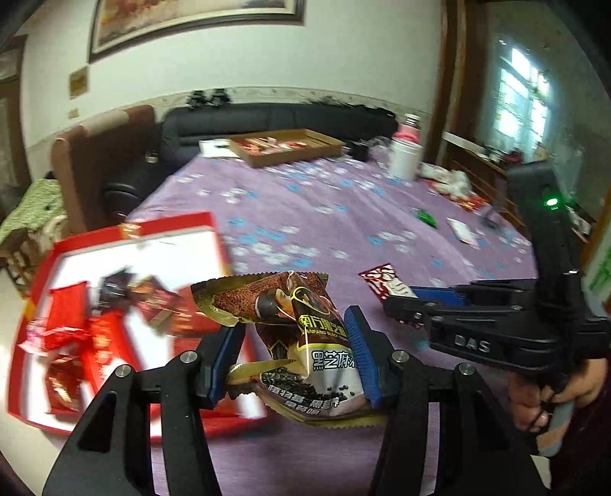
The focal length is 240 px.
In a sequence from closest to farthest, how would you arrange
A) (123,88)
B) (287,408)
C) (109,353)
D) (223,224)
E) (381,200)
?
(287,408), (109,353), (223,224), (381,200), (123,88)

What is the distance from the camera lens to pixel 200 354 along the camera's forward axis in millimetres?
79

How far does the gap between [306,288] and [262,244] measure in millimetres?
203

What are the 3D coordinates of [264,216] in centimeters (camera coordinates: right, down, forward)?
(-4.7, -5.5, 36.4)

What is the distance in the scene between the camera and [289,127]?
55.29 inches

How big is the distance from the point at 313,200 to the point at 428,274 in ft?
0.770

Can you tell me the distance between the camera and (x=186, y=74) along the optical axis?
125.5 centimetres

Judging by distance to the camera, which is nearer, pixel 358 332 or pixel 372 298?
pixel 358 332

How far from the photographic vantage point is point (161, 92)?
130.1cm

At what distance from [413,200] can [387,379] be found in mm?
488

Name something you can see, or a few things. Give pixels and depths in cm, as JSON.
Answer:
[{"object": "red box", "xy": [125, 232], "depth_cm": 25.1}]

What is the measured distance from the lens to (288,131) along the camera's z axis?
72.0 centimetres

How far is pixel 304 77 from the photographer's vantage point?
1384 millimetres

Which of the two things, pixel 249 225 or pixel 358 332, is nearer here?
pixel 358 332

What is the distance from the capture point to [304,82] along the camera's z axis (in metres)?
1.406

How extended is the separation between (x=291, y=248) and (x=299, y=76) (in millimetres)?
1660

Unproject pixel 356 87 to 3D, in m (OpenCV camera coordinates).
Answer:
(0.475, -1.245, 1.440)

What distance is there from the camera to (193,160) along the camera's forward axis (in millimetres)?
557
